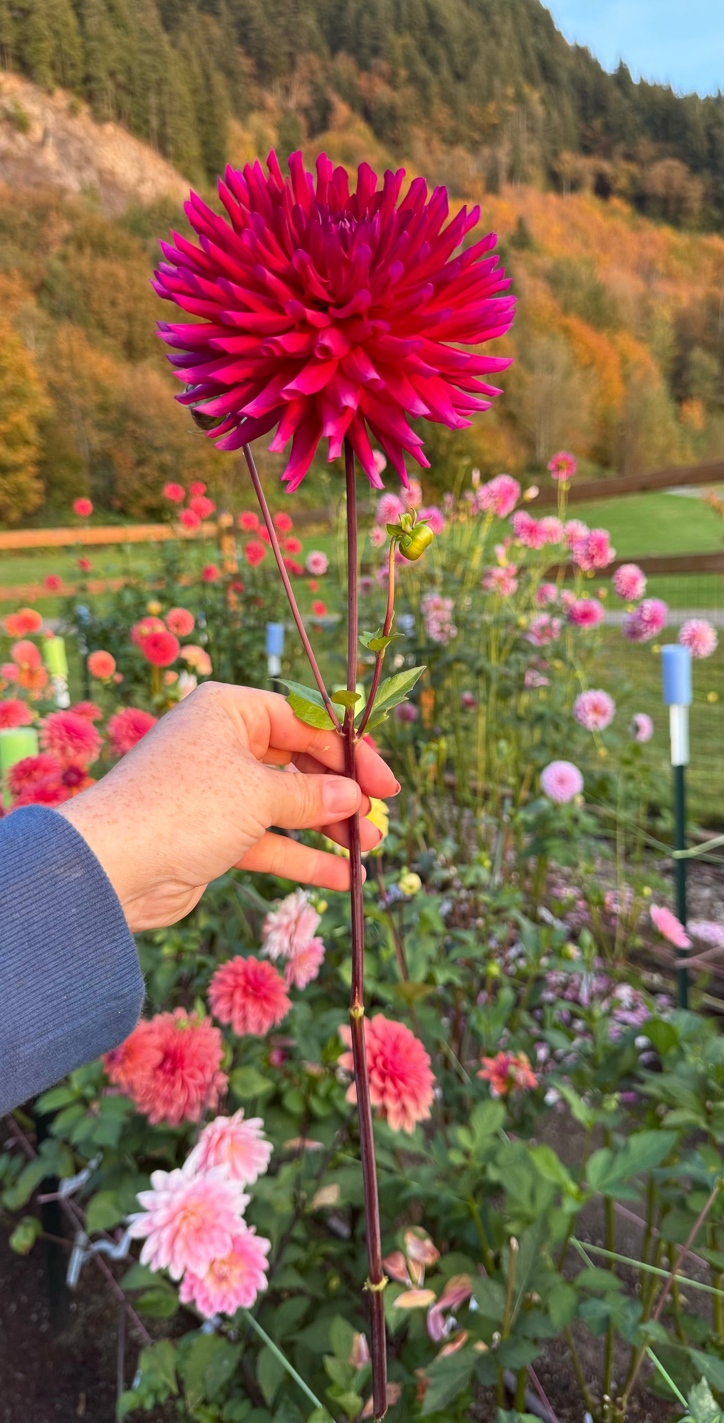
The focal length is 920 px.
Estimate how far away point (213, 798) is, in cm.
65.0
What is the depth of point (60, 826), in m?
0.620
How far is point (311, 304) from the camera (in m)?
0.470
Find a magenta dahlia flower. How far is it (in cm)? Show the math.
Pixel: (331, 312)
Opposite edges: (155, 289), (499, 335)
Size in pixels = √((499 − 155)² + (335 − 289)²) = 347 px
Real size ≈ 17.4 cm
Depth = focal length × real size ÷ size in pixels = 920 × 17.4 ÷ 347 = 46.1 cm
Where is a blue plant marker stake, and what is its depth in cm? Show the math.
Pixel: (679, 763)
Opposite edges: (676, 643), (684, 1005)
Size in pixels = √((684 − 676)² + (1005 − 643)²) = 362 px
Real size ≈ 63.2 cm
Depth = focal length × real size ÷ size in pixels = 920 × 63.2 ÷ 362 = 160.6 cm
